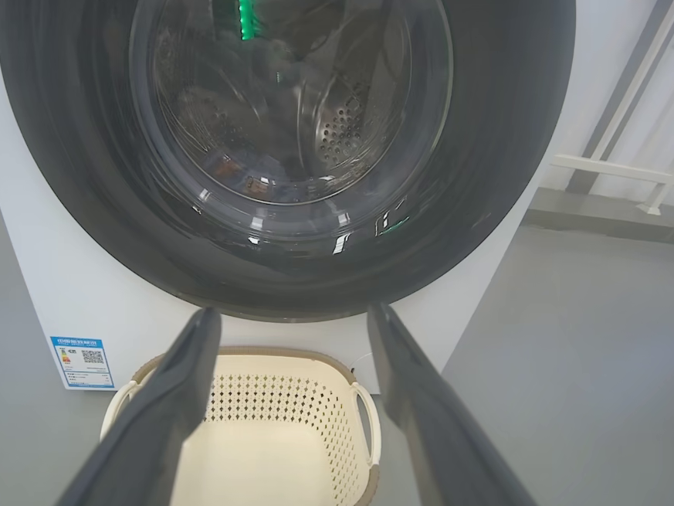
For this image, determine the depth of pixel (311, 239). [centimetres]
Around 42.3 cm.
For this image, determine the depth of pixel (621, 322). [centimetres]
Around 95.1 cm.
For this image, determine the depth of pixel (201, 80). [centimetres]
Around 34.5 cm.
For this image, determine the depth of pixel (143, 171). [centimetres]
Around 35.0 cm.
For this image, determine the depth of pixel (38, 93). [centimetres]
Around 26.9 cm.
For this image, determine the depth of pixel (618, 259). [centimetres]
Around 124.1 cm.
